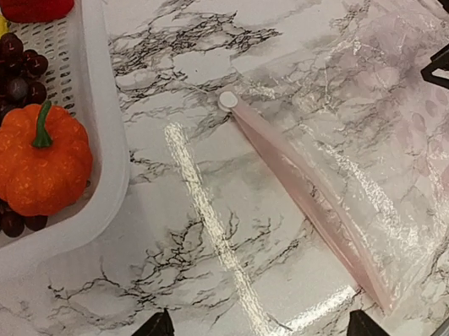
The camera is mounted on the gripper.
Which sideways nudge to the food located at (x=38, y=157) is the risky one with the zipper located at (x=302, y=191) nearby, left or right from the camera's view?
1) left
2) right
2) right
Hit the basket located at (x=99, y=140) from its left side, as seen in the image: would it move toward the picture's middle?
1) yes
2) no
1) yes
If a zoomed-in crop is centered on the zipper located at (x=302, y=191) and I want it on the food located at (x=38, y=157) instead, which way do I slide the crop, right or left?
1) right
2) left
2) left
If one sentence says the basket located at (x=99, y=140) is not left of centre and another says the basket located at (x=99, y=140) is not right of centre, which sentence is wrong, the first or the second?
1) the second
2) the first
2) the first
